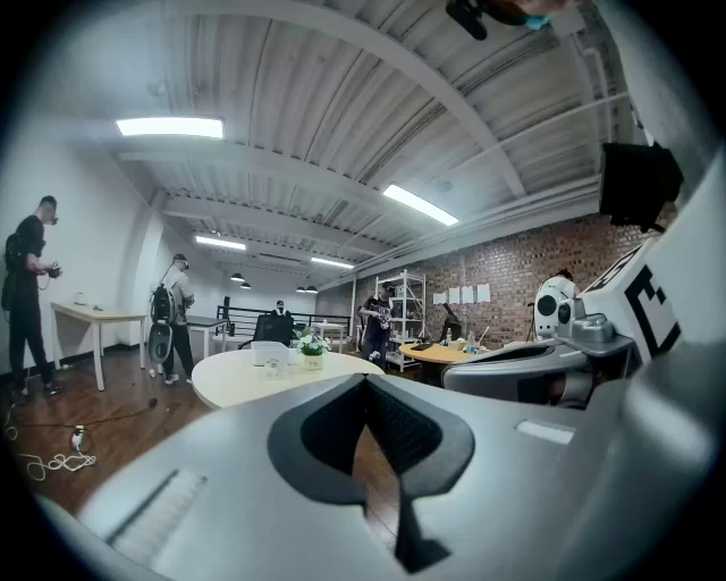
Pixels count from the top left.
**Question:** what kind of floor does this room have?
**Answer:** dark brown wood-look flooring

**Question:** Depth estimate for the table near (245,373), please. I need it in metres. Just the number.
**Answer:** 0.65

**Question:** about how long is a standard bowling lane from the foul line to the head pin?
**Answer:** it's 60 feet, or roughly 18.3 meters.

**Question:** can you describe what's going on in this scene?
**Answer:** it's a wide view of a large indoor workspace, seen from above a grey gripper with dark padded jaws. a few people are standing around the room, some wearing backpack-like gear, with tables and shelving near them. there's a brick wall on the right and bright panel lights on the ceiling.

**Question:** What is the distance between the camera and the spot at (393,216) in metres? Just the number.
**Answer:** 2.70

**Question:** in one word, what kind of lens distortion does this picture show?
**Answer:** fisheye

